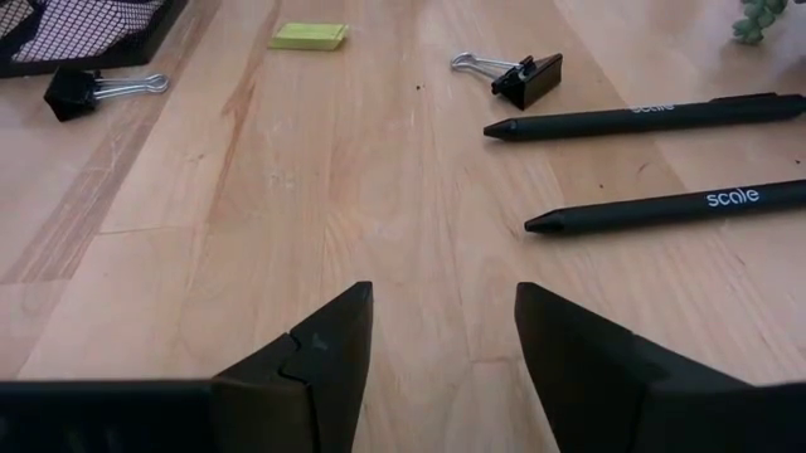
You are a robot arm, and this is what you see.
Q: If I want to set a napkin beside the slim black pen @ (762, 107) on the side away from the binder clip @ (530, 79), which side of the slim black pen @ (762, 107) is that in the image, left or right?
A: right
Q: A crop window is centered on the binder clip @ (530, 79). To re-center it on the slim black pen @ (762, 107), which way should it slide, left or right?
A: right
